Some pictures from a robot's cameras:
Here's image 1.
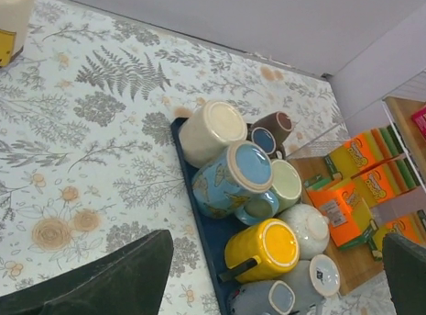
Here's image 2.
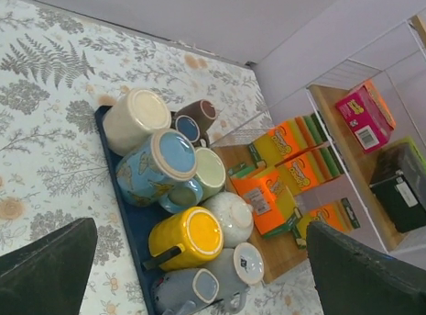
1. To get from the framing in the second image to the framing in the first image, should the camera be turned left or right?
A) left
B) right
A
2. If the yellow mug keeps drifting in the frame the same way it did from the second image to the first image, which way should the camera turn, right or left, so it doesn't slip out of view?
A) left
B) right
B
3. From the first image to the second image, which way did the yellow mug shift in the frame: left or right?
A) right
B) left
B
